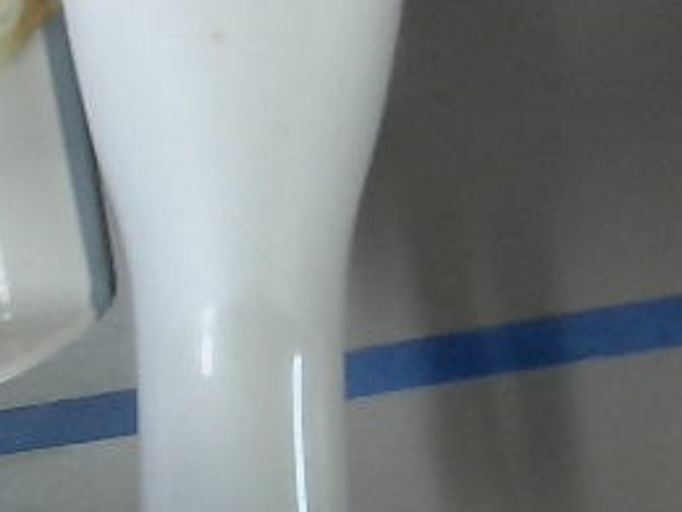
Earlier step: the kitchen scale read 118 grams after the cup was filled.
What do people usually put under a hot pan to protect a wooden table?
A trivet or heat-proof mat
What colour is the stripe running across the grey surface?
The stripe is blue.
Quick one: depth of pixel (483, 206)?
23.6 centimeters.
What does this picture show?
A close-up of a smooth, glossy white object that narrows toward the bottom, in front of a grey surface with a blue stripe, with part of another pale object at the left edge.
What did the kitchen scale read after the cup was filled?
118 grams
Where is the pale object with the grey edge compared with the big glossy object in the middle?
To the left of it
